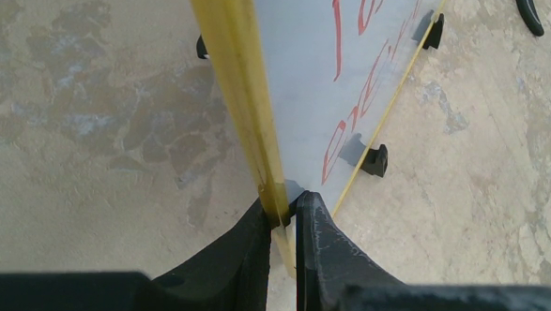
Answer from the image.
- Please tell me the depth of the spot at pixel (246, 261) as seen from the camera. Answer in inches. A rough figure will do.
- 3 in
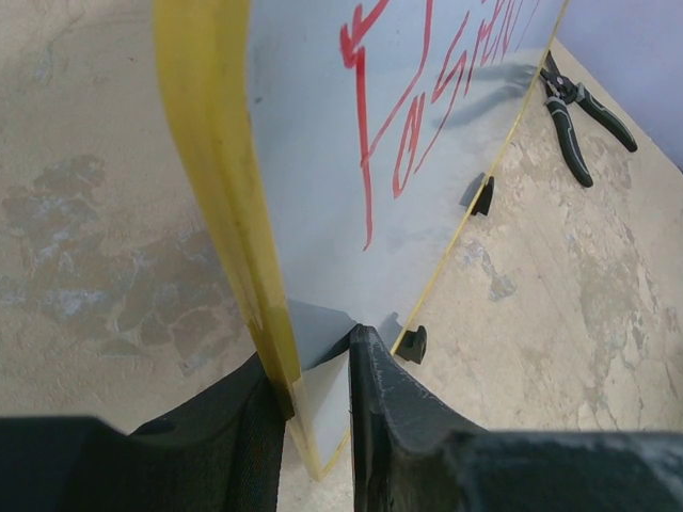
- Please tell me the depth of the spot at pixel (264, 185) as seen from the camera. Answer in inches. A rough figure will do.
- 3 in
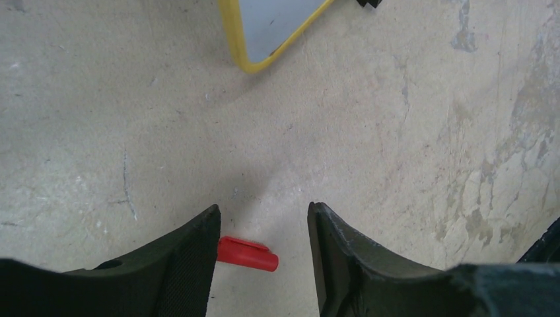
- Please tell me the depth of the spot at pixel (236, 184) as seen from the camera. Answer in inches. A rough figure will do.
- 7 in
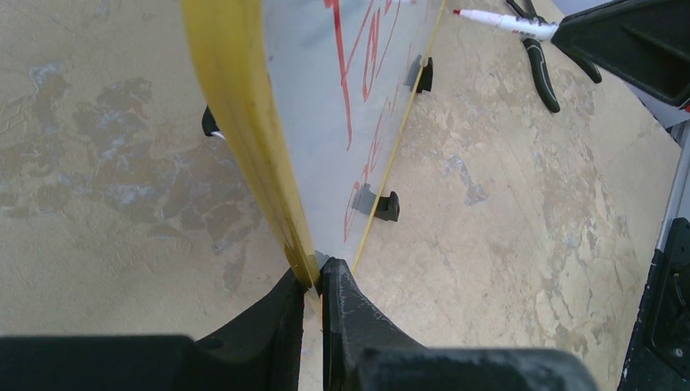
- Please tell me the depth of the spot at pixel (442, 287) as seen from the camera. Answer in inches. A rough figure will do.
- 13 in
